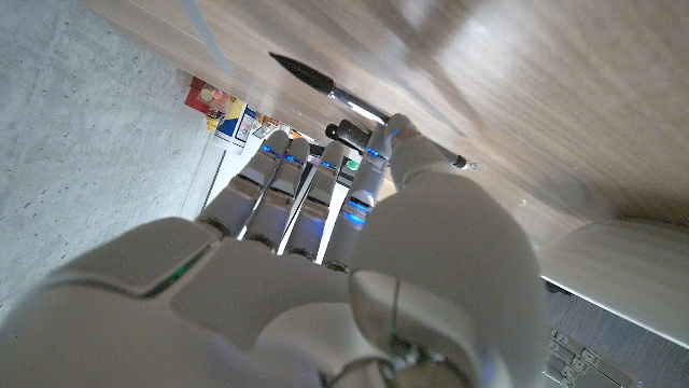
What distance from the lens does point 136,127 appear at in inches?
24.93

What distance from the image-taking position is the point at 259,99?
16.99 inches

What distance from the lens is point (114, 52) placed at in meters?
0.460

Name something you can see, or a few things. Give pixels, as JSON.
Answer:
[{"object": "pen", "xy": [307, 79]}]

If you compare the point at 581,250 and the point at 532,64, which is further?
the point at 581,250

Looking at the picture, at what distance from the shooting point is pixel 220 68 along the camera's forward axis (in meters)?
0.342

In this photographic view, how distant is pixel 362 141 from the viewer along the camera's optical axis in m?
0.270

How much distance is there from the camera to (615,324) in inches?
57.15

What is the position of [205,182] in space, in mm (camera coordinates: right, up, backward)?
(-1062, 124, -1880)

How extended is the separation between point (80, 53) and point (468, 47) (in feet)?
1.910

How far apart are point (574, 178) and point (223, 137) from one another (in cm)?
89.8

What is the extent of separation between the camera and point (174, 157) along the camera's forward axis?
100.1 cm

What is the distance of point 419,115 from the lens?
7.12 inches

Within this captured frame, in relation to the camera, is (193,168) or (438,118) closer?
(438,118)

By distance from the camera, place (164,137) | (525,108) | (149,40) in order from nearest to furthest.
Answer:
(525,108)
(149,40)
(164,137)

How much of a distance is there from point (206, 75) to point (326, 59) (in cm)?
41.3

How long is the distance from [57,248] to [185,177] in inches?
32.18

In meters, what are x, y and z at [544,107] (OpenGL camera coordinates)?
(0.093, 0.039, -0.109)
